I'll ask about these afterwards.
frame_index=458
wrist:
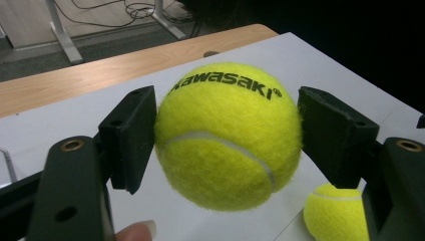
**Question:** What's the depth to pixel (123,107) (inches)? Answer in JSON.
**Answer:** {"answer_in": 3.2}

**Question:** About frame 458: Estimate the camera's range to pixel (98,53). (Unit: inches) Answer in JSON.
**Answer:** {"answer_in": 59.0}

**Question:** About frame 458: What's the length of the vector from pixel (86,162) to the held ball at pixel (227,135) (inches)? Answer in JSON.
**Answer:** {"answer_in": 1.7}

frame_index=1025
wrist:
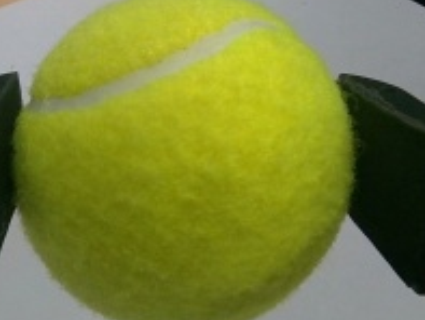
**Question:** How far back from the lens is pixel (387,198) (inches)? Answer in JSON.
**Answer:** {"answer_in": 3.7}

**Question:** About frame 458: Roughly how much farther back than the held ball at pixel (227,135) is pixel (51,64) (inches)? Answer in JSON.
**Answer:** {"answer_in": 50.5}

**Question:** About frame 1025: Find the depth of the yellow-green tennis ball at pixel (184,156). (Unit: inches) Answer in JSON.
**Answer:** {"answer_in": 2.4}

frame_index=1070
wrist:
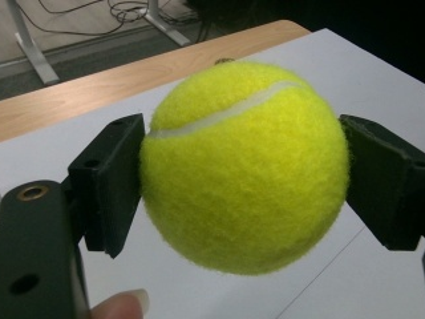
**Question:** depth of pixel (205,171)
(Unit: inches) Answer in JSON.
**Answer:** {"answer_in": 2.5}

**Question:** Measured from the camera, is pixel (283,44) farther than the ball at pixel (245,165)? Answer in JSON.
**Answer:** {"answer": true}

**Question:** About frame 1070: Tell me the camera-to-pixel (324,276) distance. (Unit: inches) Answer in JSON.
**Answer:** {"answer_in": 9.8}

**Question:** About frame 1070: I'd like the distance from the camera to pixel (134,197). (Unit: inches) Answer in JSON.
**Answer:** {"answer_in": 3.6}

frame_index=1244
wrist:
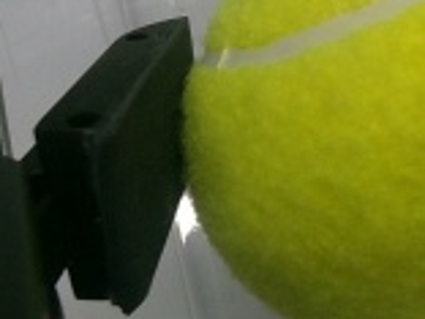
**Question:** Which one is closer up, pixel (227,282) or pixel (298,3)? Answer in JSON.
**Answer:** {"answer": "pixel (298,3)"}

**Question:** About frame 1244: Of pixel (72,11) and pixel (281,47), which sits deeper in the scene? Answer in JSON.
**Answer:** {"answer": "pixel (72,11)"}

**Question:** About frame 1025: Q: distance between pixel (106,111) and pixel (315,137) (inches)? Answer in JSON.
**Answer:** {"answer_in": 1.2}

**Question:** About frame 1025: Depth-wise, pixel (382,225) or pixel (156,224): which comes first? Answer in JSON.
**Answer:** {"answer": "pixel (156,224)"}

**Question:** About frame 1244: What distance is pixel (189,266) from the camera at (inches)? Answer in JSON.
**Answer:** {"answer_in": 7.0}

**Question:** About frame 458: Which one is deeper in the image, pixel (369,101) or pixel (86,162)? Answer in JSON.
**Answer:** {"answer": "pixel (369,101)"}

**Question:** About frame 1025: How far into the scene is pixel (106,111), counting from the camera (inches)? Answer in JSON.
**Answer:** {"answer_in": 2.4}

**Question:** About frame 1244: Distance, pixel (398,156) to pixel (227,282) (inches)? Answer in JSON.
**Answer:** {"answer_in": 4.7}

